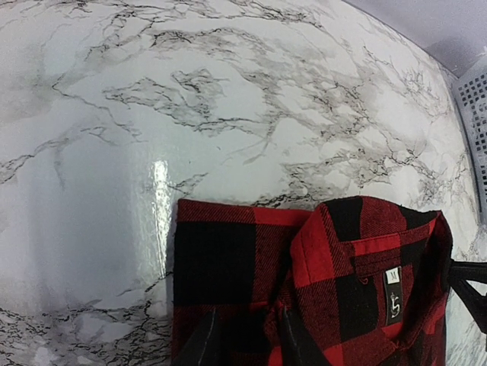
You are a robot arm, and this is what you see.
Q: How far is the fingertip position from the cloth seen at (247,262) in centimeters? Leave out the unit.
A: 3.1
